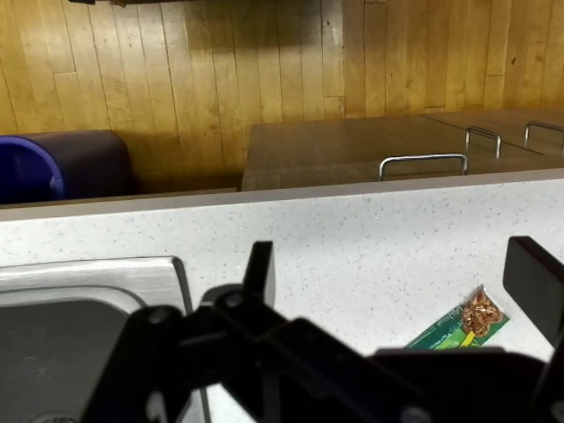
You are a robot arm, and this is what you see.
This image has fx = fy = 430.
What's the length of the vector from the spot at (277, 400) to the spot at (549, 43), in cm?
141.5cm.

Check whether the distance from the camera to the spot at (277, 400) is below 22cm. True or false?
True.

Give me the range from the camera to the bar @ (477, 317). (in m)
0.403m.

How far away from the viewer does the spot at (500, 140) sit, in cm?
68.8cm.

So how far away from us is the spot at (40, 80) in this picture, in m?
1.146m.

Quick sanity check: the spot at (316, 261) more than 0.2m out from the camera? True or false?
True.

